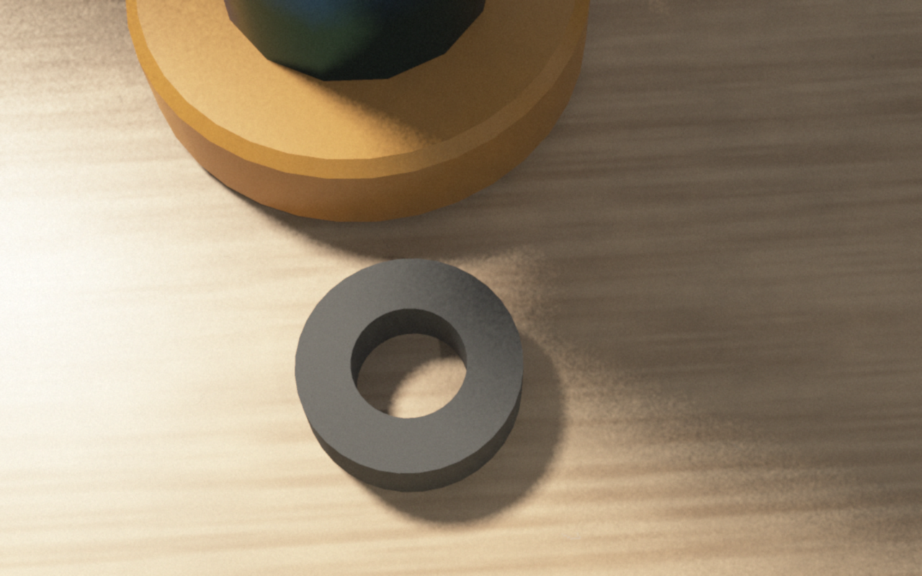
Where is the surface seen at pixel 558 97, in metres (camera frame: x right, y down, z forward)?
(0.029, -0.057, 0.395)

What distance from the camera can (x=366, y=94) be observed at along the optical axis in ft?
1.237

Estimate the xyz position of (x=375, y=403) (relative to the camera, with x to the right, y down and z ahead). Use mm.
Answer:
(-24, 33, 376)

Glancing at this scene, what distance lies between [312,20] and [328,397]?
0.101 meters

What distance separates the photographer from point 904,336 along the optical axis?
1.250 feet

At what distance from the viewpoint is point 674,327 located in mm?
384

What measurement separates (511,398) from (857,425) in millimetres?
99

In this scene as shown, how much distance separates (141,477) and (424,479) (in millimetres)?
81

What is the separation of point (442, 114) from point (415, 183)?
0.069ft

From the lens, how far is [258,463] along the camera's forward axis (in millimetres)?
370

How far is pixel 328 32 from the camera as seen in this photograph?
1.173 ft

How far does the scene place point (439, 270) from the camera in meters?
0.372

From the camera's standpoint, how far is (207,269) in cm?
39.5

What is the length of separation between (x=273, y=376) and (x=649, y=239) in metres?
0.118

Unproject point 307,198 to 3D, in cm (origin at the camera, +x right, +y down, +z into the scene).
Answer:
(-4.5, -2.6, 38.5)

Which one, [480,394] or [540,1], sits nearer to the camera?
[480,394]

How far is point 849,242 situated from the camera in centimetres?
39.3

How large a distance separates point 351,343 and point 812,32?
7.21 inches

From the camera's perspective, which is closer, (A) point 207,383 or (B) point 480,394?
(B) point 480,394

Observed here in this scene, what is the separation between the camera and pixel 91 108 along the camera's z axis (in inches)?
16.47
